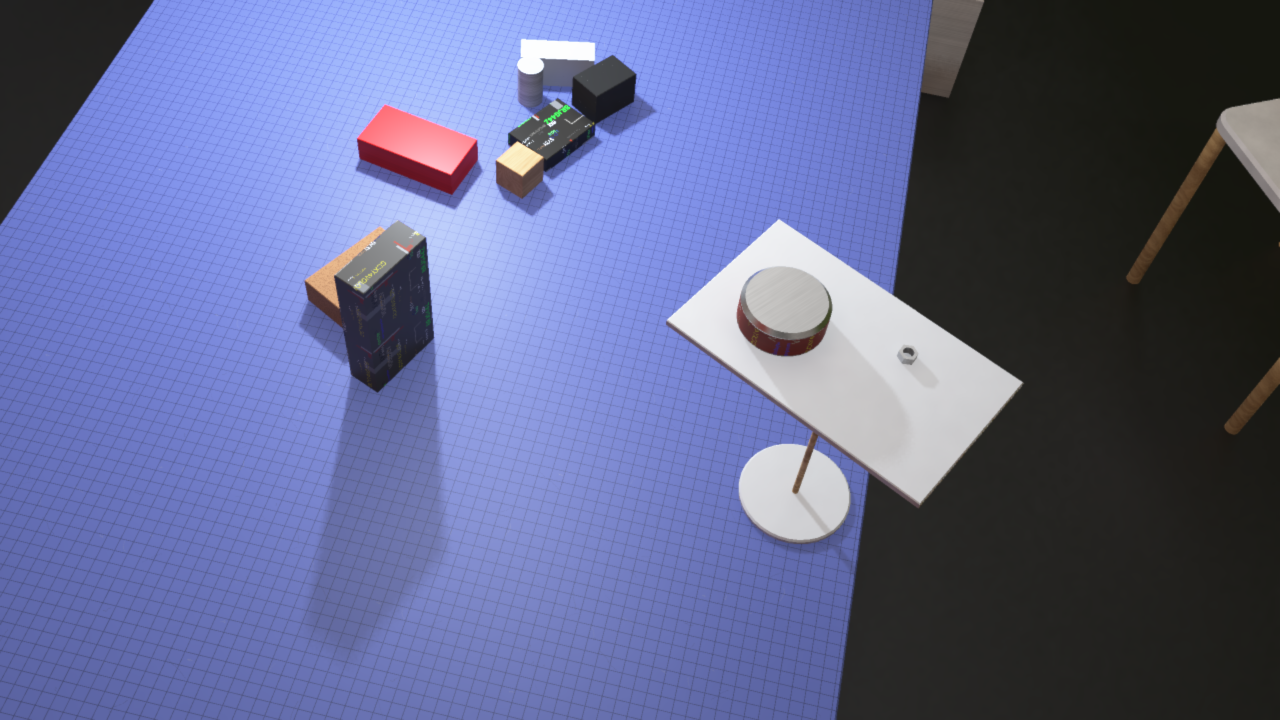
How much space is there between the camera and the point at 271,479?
4.570 feet

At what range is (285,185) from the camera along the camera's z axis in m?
1.633

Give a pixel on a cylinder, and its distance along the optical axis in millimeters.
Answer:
(530, 81), 1709 millimeters

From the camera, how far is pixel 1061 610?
7.476 feet

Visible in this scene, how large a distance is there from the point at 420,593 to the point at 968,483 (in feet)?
4.468

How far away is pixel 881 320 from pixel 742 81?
26.42 inches

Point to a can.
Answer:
[784,311]

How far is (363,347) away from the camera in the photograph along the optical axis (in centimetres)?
140.7

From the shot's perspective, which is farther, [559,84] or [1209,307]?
[1209,307]

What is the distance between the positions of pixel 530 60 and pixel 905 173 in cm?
51.4

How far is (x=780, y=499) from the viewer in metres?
1.419

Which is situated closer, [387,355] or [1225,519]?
[387,355]

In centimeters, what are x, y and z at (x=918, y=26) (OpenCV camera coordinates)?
(40.4, -48.4, 190.6)

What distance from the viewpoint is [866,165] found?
1.734 meters

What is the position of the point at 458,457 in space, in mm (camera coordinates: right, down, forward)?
(-197, 106, 1427)

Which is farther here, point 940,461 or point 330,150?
point 330,150

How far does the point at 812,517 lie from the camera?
1.410 meters

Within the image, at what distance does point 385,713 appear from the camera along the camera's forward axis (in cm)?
125.7

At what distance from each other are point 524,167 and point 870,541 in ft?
3.457
